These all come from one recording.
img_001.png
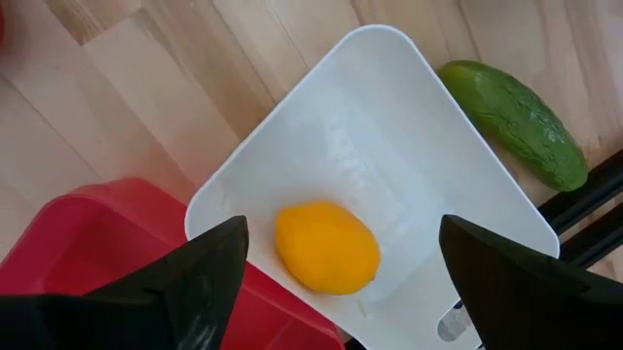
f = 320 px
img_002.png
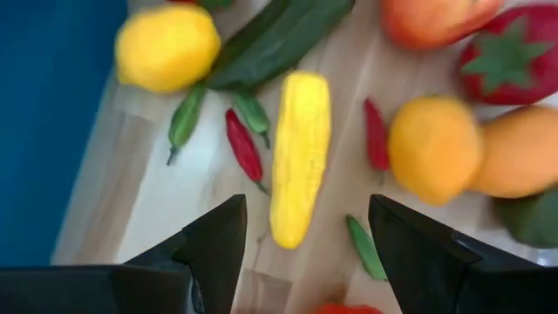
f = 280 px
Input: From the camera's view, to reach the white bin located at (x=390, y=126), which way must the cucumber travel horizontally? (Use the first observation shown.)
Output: left
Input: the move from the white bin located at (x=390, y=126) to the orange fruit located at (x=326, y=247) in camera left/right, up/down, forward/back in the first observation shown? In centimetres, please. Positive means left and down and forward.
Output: (4.9, 8.0, -3.9)
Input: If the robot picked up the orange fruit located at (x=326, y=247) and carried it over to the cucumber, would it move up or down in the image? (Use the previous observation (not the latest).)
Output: up
